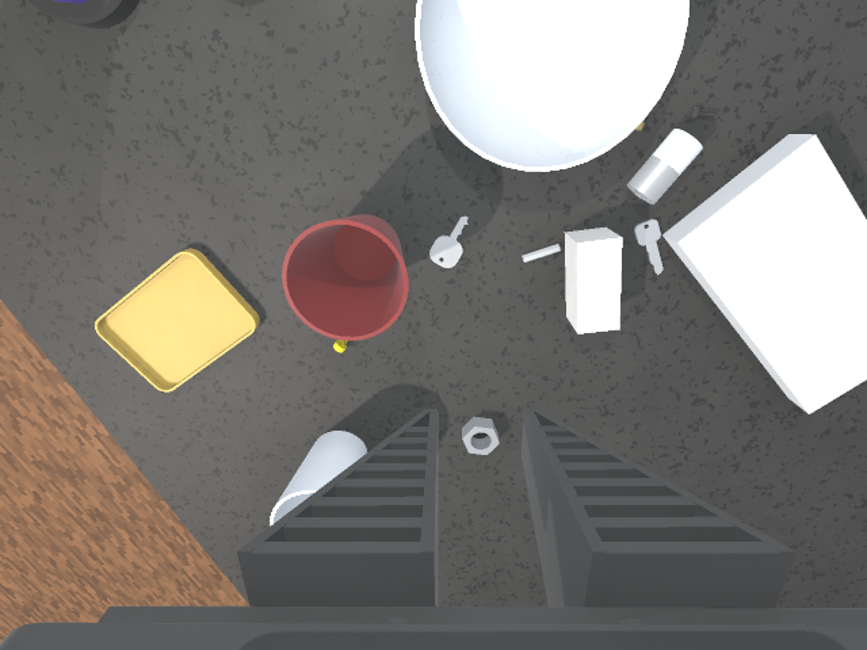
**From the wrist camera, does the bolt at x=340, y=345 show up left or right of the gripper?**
Left

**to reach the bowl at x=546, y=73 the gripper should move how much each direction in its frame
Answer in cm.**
6.5 centimetres right, then 11.6 centimetres up, then 27.7 centimetres forward

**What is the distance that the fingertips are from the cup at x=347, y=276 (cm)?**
29.2 centimetres

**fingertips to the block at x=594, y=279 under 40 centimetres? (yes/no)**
Yes

